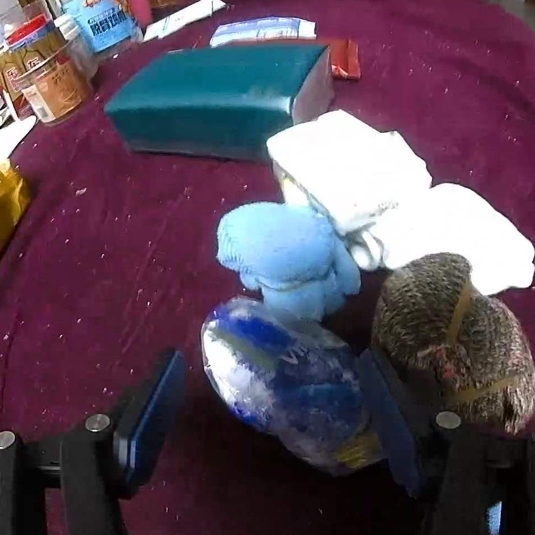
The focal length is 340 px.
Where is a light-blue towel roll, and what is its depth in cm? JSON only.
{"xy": [284, 256], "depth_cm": 12.0}
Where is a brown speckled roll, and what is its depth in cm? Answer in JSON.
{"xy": [457, 334], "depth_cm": 9.5}
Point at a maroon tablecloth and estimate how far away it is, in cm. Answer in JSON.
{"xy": [525, 100], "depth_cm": 21.7}
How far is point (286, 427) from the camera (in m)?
0.101
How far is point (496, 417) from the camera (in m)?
0.083
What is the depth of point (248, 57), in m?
0.201
